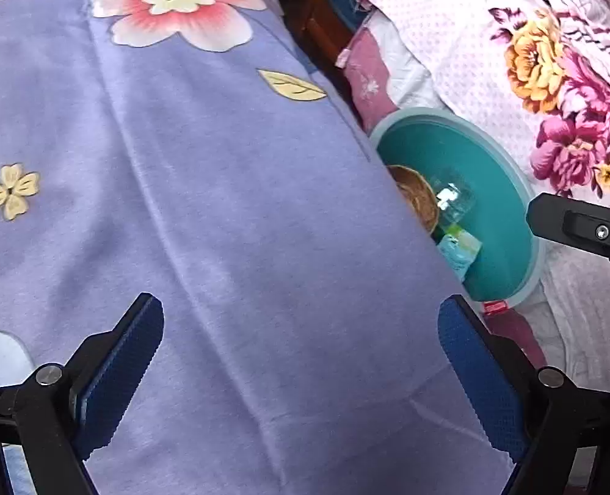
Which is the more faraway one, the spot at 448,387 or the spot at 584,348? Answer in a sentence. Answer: Between the spot at 448,387 and the spot at 584,348, the greater distance from the camera belongs to the spot at 584,348.
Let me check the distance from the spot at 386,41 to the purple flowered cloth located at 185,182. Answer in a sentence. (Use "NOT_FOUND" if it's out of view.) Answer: The straight-line distance between the spot at 386,41 and the purple flowered cloth located at 185,182 is 51.6 cm.
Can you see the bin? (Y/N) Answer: Y.
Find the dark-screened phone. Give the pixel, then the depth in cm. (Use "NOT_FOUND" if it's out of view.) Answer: NOT_FOUND
